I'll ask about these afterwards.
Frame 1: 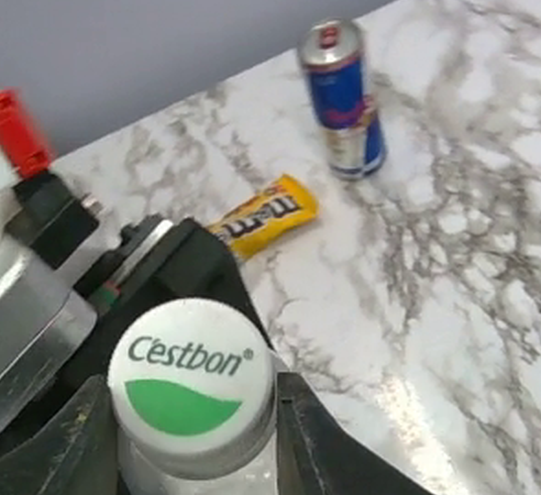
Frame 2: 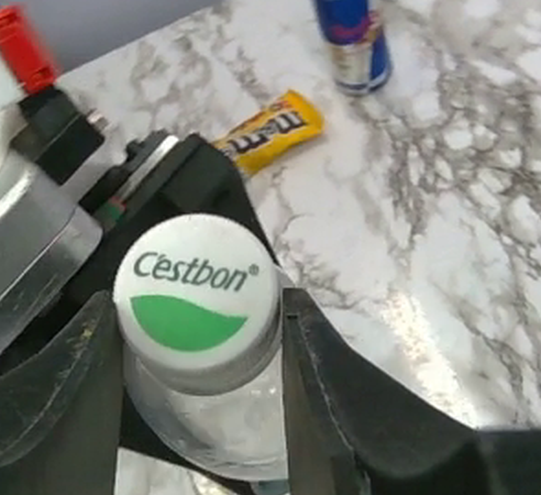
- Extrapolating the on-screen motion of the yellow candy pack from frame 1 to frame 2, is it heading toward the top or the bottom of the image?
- The top.
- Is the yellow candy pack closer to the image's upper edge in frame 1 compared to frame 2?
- No.
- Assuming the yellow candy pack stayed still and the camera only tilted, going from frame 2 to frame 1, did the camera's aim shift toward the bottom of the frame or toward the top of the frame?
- Toward the top of the frame.
